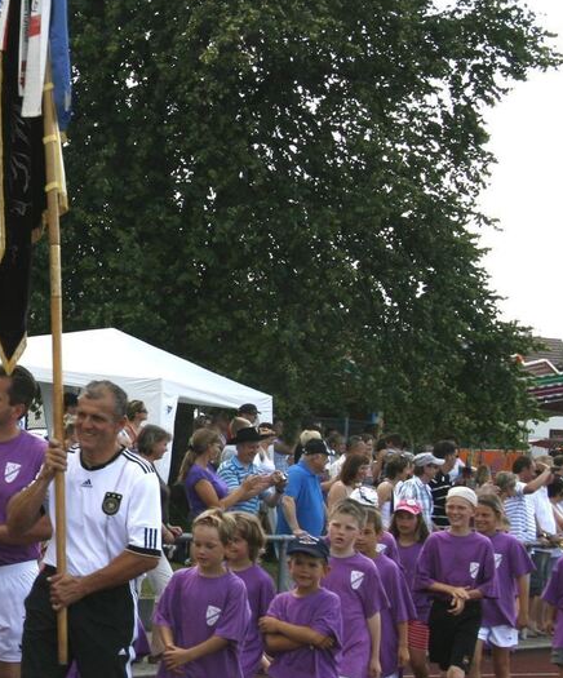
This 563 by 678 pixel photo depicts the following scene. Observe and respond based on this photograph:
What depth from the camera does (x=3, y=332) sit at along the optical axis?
8.37 meters

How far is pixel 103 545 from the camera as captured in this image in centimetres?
773

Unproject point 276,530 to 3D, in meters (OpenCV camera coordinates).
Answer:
(-0.04, 1.82, 16.97)

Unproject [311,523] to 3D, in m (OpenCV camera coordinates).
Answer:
(0.27, 1.62, 15.67)

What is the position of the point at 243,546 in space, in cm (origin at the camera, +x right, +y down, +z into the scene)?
(-21, 112, 961)

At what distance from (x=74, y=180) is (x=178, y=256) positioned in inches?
88.0

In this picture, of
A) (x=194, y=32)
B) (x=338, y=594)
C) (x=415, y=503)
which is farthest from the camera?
(x=194, y=32)

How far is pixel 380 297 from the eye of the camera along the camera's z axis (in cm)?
3239

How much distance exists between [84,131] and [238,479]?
1618 cm

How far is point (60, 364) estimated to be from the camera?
7.72 meters

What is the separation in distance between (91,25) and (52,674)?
23.0 metres

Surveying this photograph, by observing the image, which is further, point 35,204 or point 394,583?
point 394,583

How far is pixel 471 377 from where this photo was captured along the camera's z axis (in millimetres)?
35324

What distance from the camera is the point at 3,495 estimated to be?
8271 millimetres

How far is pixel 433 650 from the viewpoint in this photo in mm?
12504

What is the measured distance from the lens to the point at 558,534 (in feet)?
67.0

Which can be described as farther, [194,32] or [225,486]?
[194,32]

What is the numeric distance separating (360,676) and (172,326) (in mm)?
20673

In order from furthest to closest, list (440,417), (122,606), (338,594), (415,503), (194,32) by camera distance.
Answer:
(440,417), (194,32), (415,503), (338,594), (122,606)

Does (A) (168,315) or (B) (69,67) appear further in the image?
(A) (168,315)

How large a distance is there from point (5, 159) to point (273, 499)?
8145mm

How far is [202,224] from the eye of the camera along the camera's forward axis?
98.7 feet

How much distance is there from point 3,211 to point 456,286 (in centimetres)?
2551
